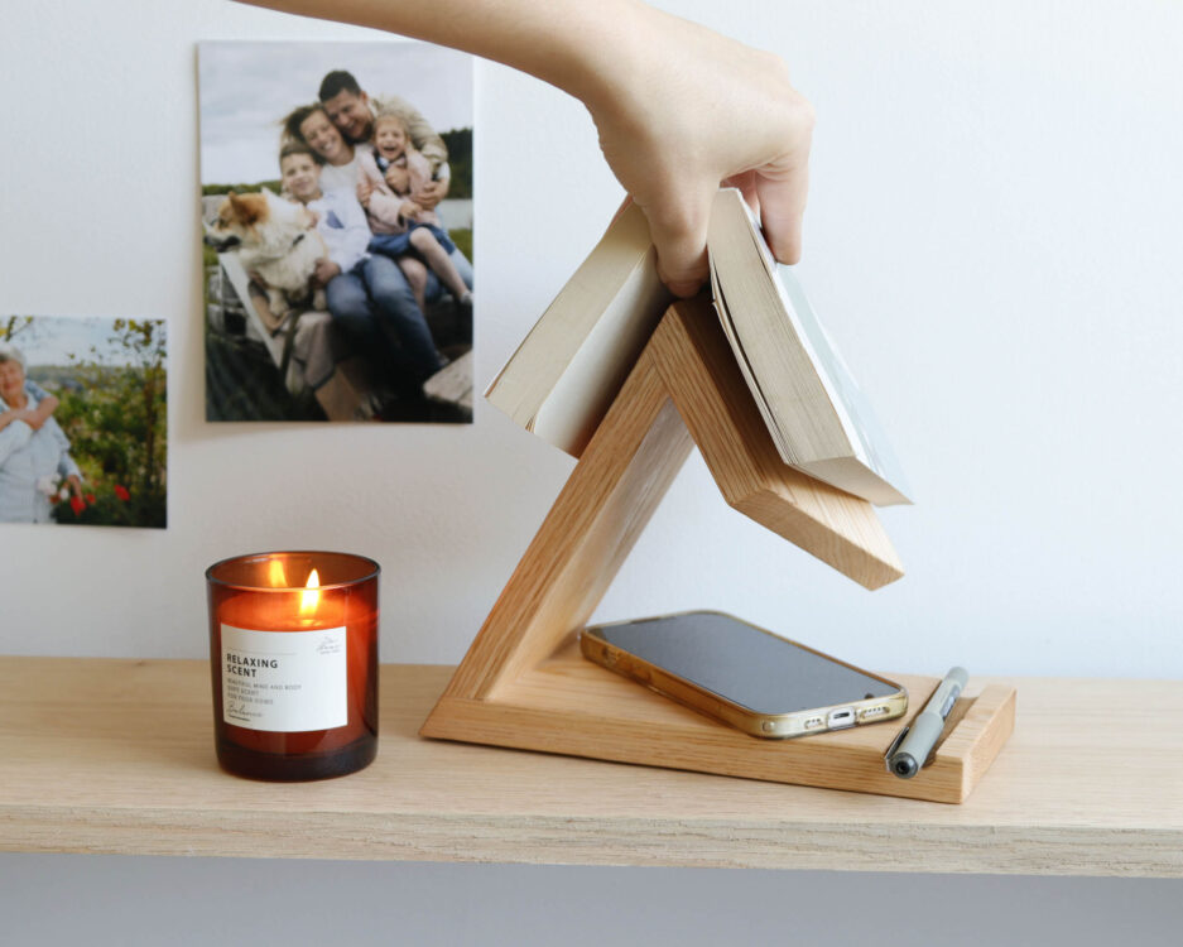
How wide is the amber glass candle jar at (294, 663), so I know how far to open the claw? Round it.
7 cm
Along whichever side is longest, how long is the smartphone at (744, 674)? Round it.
16 cm
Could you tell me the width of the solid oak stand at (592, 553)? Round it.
23 cm
